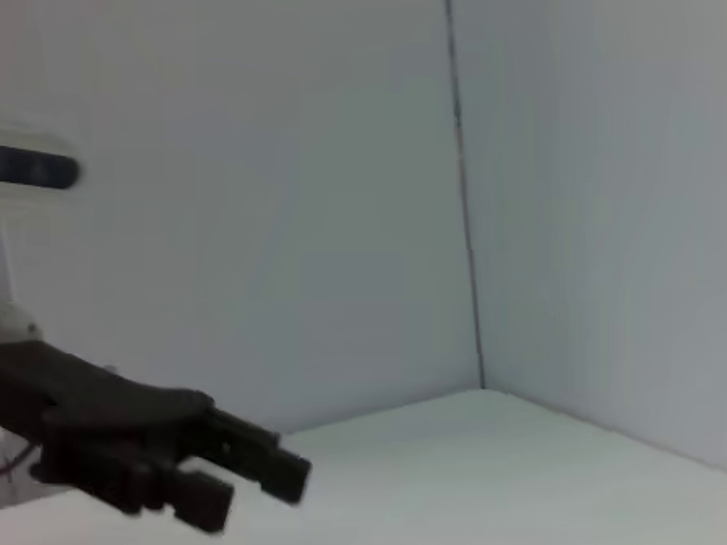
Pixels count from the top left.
* **the spot at (250, 339) depth value (cm):** 83.5
* **range to the spot at (346, 102) (cm):** 84.9
* **depth reading for the spot at (75, 57) (cm):** 76.7
* **the spot at (273, 192) compared to the spot at (440, 534), nearer:** spot at (440, 534)
* **camera depth of the spot at (107, 161) (cm):** 78.2
* **viewer distance to the spot at (323, 532) (cm):** 63.8
